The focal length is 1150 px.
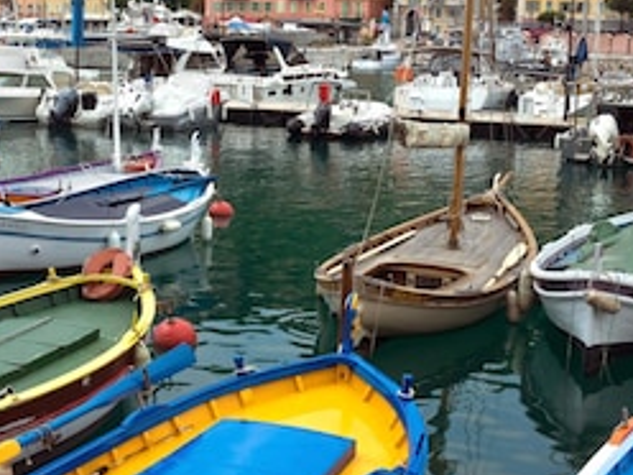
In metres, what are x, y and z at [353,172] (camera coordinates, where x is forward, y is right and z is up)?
(42.59, 1.33, 2.38)

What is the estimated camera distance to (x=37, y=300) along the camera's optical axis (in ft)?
57.6

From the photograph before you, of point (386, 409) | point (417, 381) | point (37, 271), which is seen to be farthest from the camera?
point (37, 271)

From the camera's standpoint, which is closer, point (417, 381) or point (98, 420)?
point (98, 420)

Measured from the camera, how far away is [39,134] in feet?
178

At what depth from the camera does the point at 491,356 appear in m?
20.0

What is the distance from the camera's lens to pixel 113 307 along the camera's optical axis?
17614 millimetres

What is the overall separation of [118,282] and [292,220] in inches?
591

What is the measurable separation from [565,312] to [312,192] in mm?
18755

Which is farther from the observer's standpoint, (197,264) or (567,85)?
(567,85)

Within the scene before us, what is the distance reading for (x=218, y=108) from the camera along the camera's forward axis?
56045mm

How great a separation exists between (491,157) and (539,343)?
89.0 ft

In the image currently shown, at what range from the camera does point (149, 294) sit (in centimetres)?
1729

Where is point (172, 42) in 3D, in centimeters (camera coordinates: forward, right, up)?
(6885, -864, 1164)

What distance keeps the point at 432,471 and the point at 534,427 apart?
8.60 ft

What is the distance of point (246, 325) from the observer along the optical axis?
70.8ft

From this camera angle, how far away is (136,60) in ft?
239

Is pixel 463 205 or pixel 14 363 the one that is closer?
pixel 14 363

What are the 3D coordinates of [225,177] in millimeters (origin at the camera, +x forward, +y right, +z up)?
(41087, -3254, 2135)

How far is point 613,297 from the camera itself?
1885 cm

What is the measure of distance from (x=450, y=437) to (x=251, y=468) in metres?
6.28

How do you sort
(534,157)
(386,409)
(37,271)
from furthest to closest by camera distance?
1. (534,157)
2. (37,271)
3. (386,409)

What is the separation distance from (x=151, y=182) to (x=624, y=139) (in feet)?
70.6
